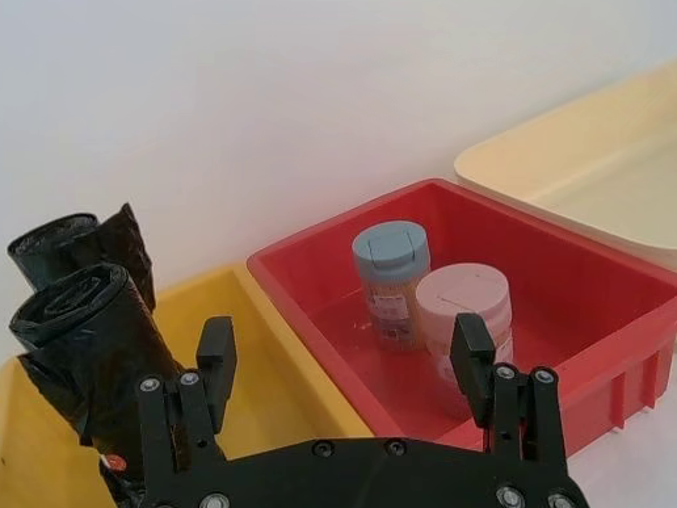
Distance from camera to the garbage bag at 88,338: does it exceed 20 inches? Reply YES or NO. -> NO.
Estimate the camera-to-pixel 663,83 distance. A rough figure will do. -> Around 22 inches.
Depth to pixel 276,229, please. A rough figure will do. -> Around 19 inches.
